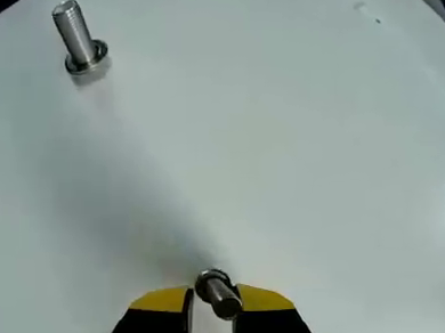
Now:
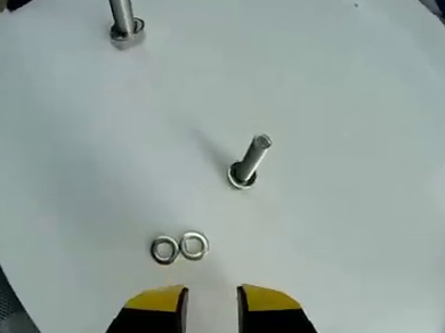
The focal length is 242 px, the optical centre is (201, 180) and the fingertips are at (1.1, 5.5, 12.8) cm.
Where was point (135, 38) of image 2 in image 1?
[96, 68]
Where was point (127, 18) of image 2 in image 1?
[83, 45]
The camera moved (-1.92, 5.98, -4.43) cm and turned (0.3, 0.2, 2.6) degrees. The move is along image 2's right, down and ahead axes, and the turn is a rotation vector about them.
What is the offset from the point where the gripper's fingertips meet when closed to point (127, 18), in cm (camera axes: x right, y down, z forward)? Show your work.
Match in image 1: (83, 45)
Lens distortion: too large to triangulate
Depth ≈ 17.8 cm
Right of the camera ≈ -6.8 cm
Down from the camera ≈ -14.8 cm
Offset = (right, down, depth) − fingertips = (-6.8, -14.8, 17.8) − (1.1, 5.5, 12.8) = (-7.9, -20.3, 5.0) cm
Is that point where the fingertips would close? no
